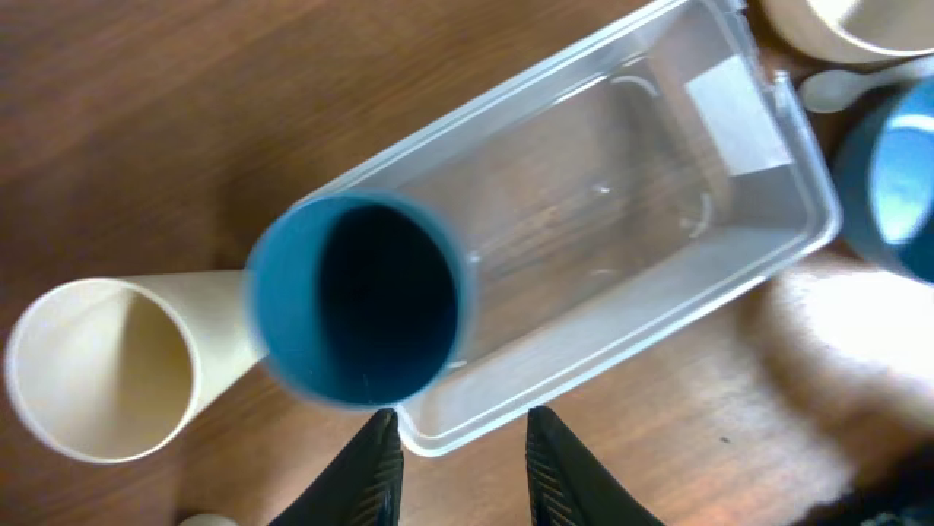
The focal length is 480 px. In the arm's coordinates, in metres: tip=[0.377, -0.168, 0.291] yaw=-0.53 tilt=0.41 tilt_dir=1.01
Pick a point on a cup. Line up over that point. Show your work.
Cup: pixel (127, 345)
Going straight down, the gripper lands at: (462, 288)
Offset right in the picture ≈ -0.212 m
Offset up in the picture ≈ -0.029 m
Picture right, in the arm's axes = (cos(yaw), sin(yaw)) = (cos(-0.53), sin(-0.53)) = (0.863, -0.506)
Picture up, in the arm's axes = (-sin(yaw), cos(yaw)) = (0.506, 0.863)
Move = offset right · picture right + offset up · picture up = -0.212 · (0.863, -0.506) + (-0.029) · (0.506, 0.863) = (-0.198, 0.082) m
Target = tip + move = (0.377, -0.168) + (-0.198, 0.082) = (0.179, -0.086) m
Distance to move = √((-0.198)² + 0.082²) = 0.214 m
Lined up already (within 0.02 m)? 0.214 ≥ 0.02, so no
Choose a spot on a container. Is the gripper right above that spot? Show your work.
Container: pixel (620, 177)
Going straight down, the gripper lands at: (462, 288)
Offset right in the picture ≈ 0.131 m
Offset up in the picture ≈ 0.093 m
Picture right, in the arm's axes = (cos(yaw), sin(yaw)) = (cos(-0.53), sin(-0.53)) = (0.863, -0.506)
Picture up, in the arm's axes = (-sin(yaw), cos(yaw)) = (0.506, 0.863)
Move = offset right · picture right + offset up · picture up = 0.131 · (0.863, -0.506) + 0.093 · (0.506, 0.863) = (0.160, 0.014) m
Target = tip + move = (0.377, -0.168) + (0.160, 0.014) = (0.537, -0.154) m
Distance to move = √(0.160² + 0.014²) = 0.161 m
Lined up (within 0.02 m)? 0.161 ≥ 0.02, so no
